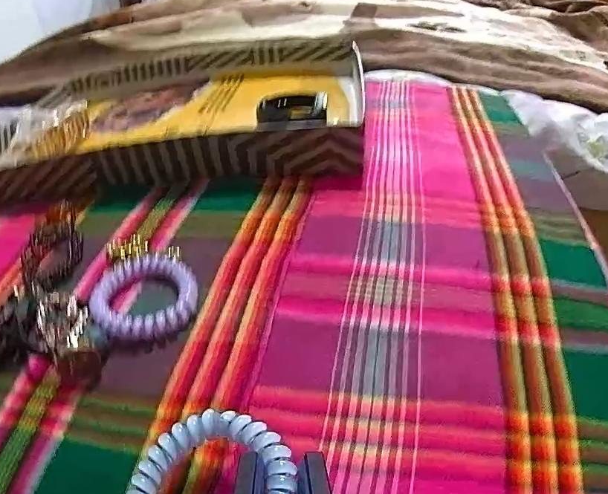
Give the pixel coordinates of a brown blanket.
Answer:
(503, 25)

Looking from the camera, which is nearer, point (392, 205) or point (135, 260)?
point (135, 260)

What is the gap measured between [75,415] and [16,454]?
0.031 metres

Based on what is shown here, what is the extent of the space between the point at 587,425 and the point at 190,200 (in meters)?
0.242

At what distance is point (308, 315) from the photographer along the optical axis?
0.192m

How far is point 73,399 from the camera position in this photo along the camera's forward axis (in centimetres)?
16.2

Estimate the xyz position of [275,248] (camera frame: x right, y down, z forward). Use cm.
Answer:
(-1.4, 0.1, 23.2)

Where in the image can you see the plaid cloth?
[429, 374]

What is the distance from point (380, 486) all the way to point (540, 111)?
0.581 metres

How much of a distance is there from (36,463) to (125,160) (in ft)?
0.669

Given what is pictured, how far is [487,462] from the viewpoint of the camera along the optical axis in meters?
0.134

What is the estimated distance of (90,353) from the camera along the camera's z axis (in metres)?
0.169

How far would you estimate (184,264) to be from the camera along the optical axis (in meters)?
0.226

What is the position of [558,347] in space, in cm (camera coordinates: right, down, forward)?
(11.0, 3.7, 17.1)

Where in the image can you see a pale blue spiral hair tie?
[191,456]

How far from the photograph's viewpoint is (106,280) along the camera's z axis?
20.9cm

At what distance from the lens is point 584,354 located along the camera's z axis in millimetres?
167

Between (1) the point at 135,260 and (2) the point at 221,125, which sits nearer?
(1) the point at 135,260

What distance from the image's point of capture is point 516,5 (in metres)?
1.520

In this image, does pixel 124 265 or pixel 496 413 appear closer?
pixel 496 413
